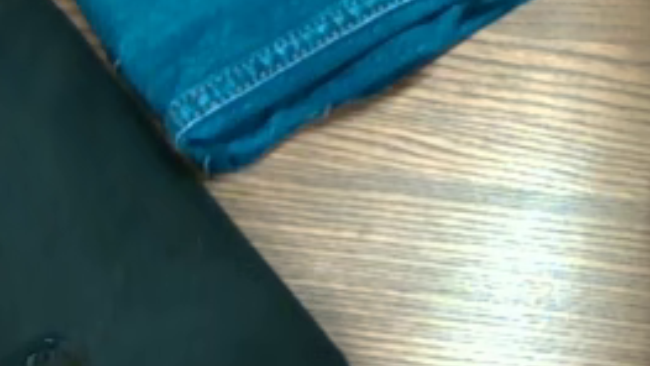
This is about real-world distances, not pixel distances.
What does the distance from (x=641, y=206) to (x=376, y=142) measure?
0.120 metres

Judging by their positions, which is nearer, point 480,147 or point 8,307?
point 8,307

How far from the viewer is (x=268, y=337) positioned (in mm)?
307

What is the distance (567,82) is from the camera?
1.163 feet

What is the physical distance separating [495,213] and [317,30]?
11.3 centimetres

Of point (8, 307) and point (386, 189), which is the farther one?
point (386, 189)

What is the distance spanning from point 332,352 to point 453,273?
0.062 m

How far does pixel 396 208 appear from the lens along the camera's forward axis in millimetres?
350

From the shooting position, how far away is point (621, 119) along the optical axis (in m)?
0.348

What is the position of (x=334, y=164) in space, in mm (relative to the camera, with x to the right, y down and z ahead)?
(6, -9, 356)

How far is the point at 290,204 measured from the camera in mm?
355

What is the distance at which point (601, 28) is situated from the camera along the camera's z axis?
0.358 metres

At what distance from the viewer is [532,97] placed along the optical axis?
355 mm

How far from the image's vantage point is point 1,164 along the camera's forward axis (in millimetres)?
318

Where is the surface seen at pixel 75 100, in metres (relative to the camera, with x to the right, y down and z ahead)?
(-0.092, -0.033, 0.325)

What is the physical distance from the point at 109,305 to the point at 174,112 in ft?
0.230

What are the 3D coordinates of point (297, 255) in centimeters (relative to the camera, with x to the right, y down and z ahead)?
(-0.9, 3.0, 35.0)

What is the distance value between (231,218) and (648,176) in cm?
18.3

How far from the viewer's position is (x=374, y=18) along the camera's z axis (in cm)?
30.1

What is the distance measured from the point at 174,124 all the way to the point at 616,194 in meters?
0.187
